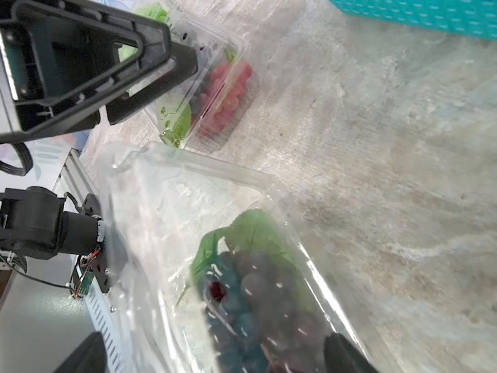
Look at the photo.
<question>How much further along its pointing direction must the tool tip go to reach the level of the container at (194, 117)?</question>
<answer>27.6 cm.</answer>
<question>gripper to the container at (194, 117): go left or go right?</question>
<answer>Left.</answer>
